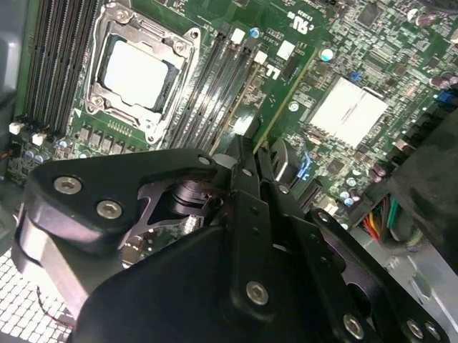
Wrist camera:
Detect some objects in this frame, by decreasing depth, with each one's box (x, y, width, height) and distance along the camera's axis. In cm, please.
black plastic part: [298, 178, 25, 34], 26.1 cm
black plastic part: [348, 180, 41, 46], 24.1 cm
black plastic part: [244, 116, 17, 23], 23.6 cm
colored wire bundle: [362, 196, 65, 58], 23.0 cm
silver metal heatsink: [309, 77, 79, 71], 21.4 cm
black plastic part: [282, 56, 18, 24], 21.3 cm
green motherboard: [8, 0, 450, 225], 20.6 cm
black plastic part: [388, 111, 70, 162], 18.8 cm
black plastic part: [271, 138, 28, 46], 18.0 cm
black plastic part: [24, 149, 193, 105], 6.4 cm

